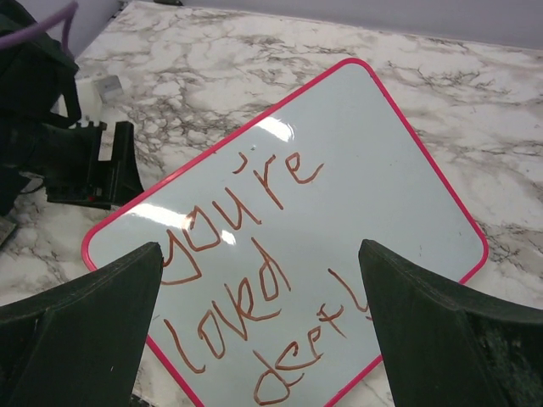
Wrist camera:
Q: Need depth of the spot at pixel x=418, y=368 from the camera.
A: Its depth is about 3.8 inches.
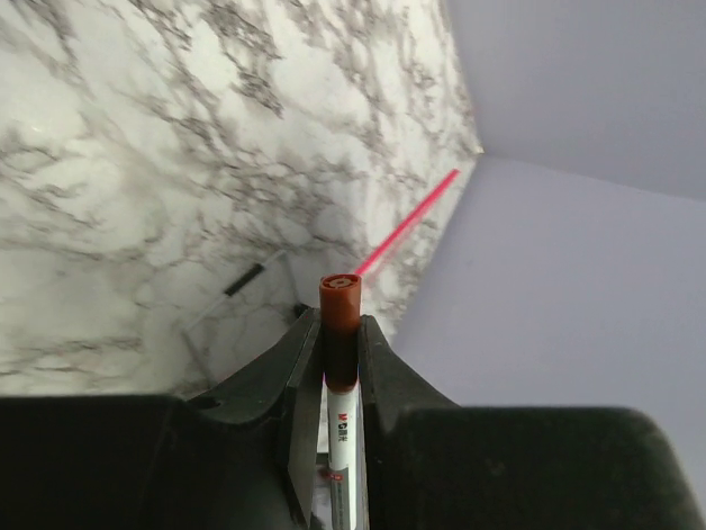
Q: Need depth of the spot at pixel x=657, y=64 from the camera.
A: Its depth is about 23.4 inches.
